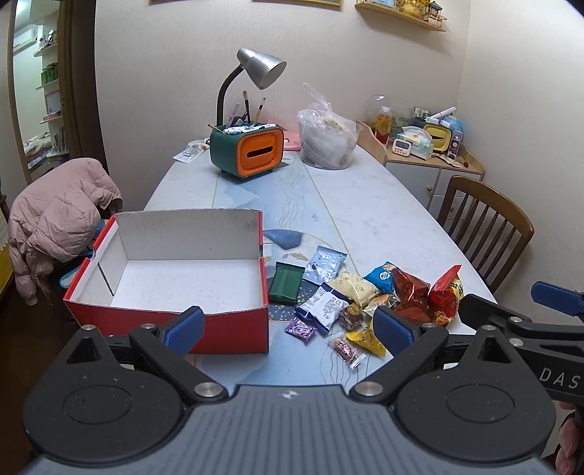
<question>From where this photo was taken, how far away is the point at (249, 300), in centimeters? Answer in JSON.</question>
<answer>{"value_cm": 44}</answer>
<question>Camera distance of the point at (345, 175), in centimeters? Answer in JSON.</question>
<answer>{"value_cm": 87}</answer>
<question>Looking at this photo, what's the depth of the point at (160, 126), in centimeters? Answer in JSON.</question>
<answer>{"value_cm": 108}</answer>
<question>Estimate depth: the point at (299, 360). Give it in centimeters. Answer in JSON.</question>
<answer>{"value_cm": 36}</answer>
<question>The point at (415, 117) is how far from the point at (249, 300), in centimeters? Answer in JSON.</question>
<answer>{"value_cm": 124}</answer>
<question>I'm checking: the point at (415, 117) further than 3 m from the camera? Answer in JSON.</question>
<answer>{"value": false}</answer>
